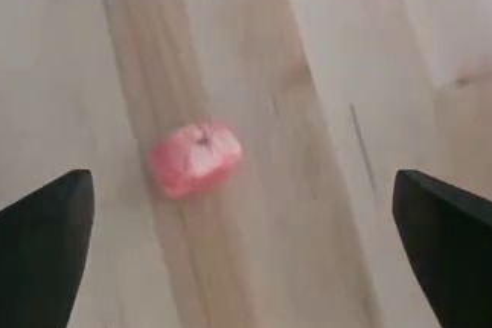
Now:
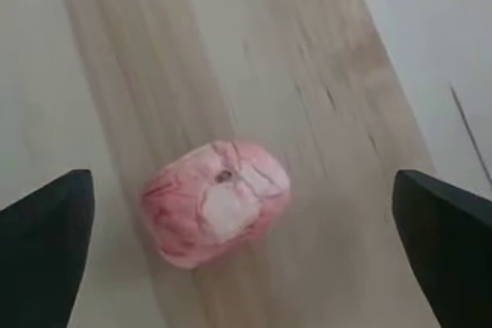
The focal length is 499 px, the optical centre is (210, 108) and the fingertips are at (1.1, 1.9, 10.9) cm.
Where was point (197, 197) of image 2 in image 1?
[184, 153]
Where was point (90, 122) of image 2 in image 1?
[118, 104]
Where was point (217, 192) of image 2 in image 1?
[197, 151]
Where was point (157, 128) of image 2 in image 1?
[161, 113]
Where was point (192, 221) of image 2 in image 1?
[180, 168]
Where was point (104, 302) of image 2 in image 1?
[118, 218]
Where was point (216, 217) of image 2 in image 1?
[195, 166]
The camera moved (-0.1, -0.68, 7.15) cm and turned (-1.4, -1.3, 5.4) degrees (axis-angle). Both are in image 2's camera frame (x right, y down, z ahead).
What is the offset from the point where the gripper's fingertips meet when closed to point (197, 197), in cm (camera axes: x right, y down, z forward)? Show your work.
In image 1: (184, 153)
Lens distortion: small
With the camera's turn undone = (184, 153) rotated by (1.4, 1.3, -5.4) degrees = (199, 142)
Shift in y = 142 - 197 = -55 px
Pixels from centre = 142 - 108 = 34 px
Depth = (focal length * move down - pixels from centre * move ahead) / shift = (499 * (-0.68) - 34 * 7.15) / (-55) = (-339.32 - 243.1) / (-55) = -582.42 / (-55) = 10.6 cm
Right of the camera = (x - centre x) * depth / focal length = (197 - 210) * 10.6 / 499 = -0.3 cm
Down from the camera = (y - centre y) * depth / focal length = (197 - 108) * 10.6 / 499 = 1.9 cm
Offset = (right, down, depth) - fingertips = (-0.3, 1.9, 10.6) - (1.1, 1.9, 10.9) = (-1.4, 0.0, -0.3) cm
Would closing now pinch that exact spot? yes
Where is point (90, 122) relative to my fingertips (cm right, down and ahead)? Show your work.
In image 1: (118, 104)
Lens distortion: small
With the camera's turn undone = (118, 104) rotated by (1.4, 1.3, -5.4) degrees = (129, 100)
Shift in x = 129 - 90 = 39 px
Pixels from centre = 129 - 210 = -81 px
Depth = (focal length * move right - pixels from centre * move ahead) / shift = (499 * (-0.1) - (-81) * 7.15) / 39 = (-49.9 - (-579.15)) / 39 = 529.25 / 39 = 13.6 cm
Right of the camera = (x - centre x) * depth / focal length = (90 - 210) * 13.6 / 499 = -3.3 cm
Down from the camera = (y - centre y) * depth / focal length = (122 - 108) * 13.6 / 499 = 0.4 cm
Offset = (right, down, depth) - fingertips = (-3.3, 0.4, 13.6) - (1.1, 1.9, 10.9) = (-4.4, -1.5, 2.7) cm
Would closing now pinch that exact spot? no
